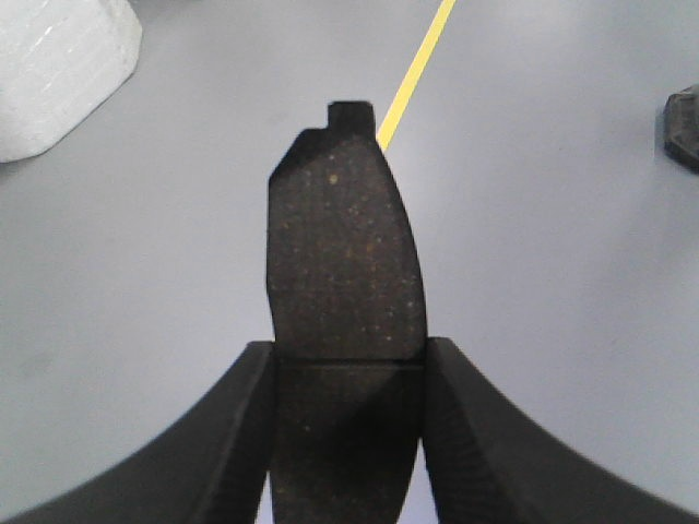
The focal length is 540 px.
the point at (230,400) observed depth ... 0.3 feet
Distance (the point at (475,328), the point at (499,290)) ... 0.4 feet
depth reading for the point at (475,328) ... 4.1 feet
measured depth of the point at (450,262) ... 4.6 feet
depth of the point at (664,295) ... 4.1 feet
